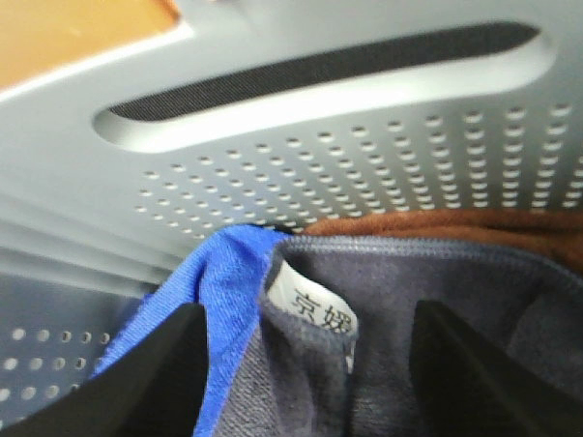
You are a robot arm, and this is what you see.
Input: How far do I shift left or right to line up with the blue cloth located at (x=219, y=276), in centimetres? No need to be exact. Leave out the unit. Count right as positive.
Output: -3
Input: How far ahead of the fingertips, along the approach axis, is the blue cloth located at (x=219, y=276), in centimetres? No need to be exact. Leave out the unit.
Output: 7
